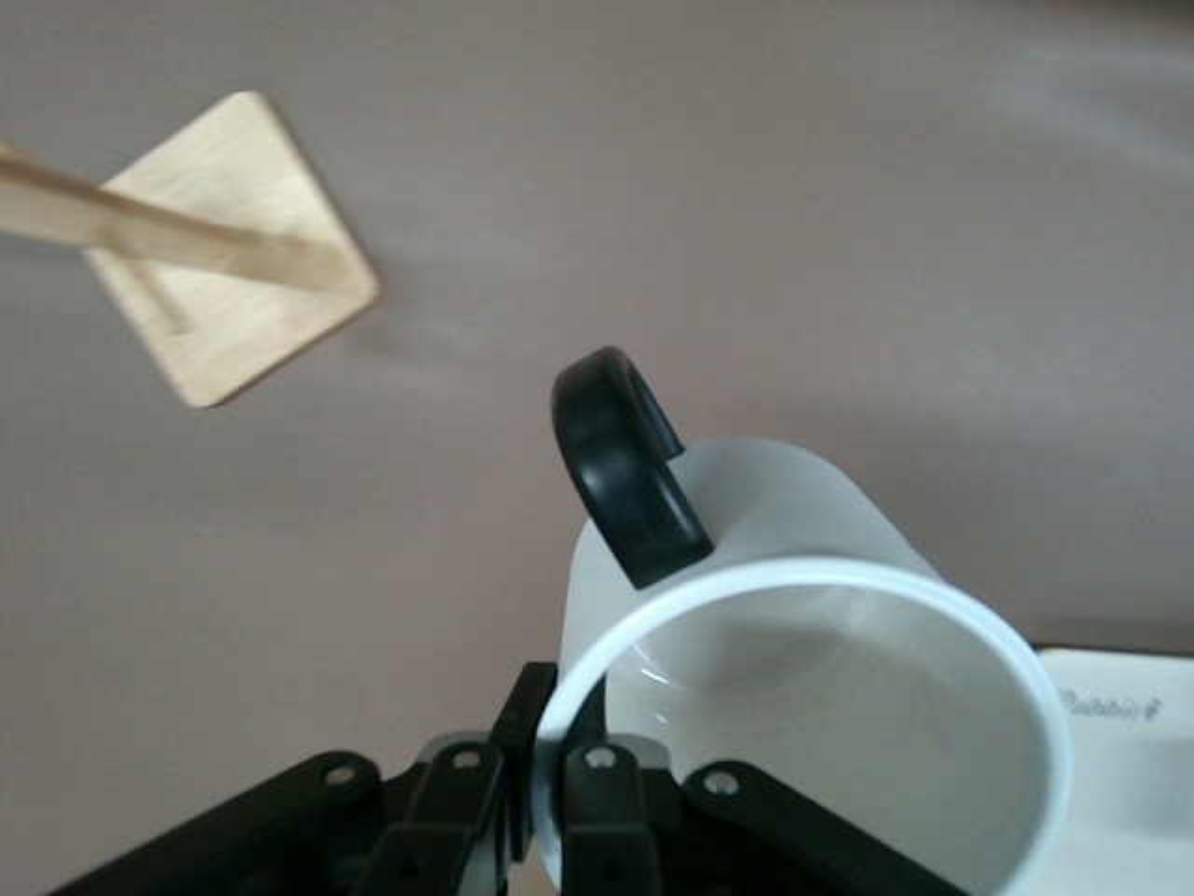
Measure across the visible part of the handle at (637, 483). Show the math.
Physical size ≈ 3.8 cm
Edges: (574, 362), (681, 568)
Apparent size = sqrt((681 - 574)^2 + (568 - 362)^2) = 232 px
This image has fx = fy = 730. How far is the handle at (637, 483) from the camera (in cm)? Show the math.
Depth = focal length * physical size / apparent size = 730 * 3.8 / 232 = 12.0 cm
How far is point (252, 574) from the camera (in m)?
0.53
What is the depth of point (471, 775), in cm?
11.4
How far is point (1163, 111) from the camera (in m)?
0.47
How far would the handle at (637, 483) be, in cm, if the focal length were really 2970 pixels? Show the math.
Depth = focal length * physical size / apparent size = 2970 * 3.8 / 232 = 48.6 cm
